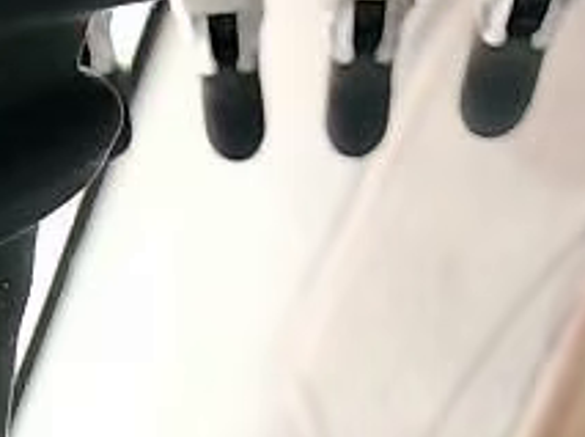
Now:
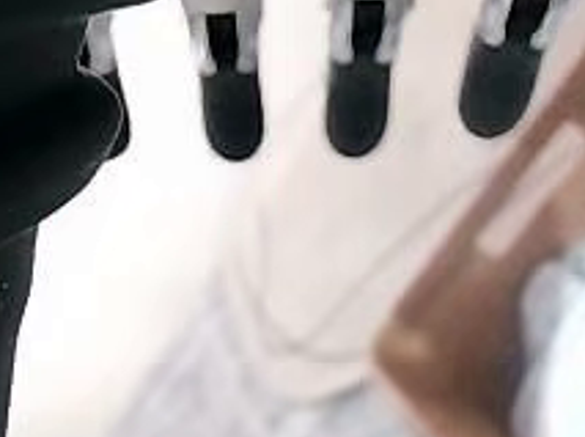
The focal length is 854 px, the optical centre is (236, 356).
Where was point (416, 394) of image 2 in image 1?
out of view
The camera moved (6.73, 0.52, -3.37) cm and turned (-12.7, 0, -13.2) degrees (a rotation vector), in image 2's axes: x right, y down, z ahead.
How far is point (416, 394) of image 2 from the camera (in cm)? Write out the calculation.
In image 1: out of view, so can't triangulate
Estimated depth ≈ 52.1 cm
